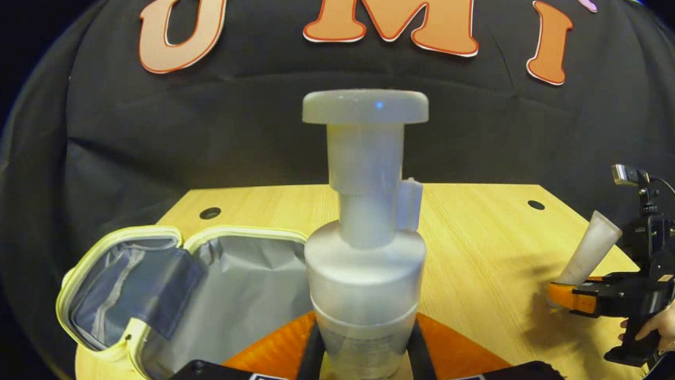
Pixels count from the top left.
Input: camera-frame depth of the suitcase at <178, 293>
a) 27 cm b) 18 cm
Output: a
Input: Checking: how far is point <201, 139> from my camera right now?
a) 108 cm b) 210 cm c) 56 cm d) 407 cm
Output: c
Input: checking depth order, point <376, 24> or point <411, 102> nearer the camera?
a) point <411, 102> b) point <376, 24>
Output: a
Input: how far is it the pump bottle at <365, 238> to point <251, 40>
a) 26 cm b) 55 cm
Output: b
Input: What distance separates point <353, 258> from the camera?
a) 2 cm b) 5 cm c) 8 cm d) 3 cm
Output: c
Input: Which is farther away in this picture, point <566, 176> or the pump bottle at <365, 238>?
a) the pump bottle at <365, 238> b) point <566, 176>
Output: b
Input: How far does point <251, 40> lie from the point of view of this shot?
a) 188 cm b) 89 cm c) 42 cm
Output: c
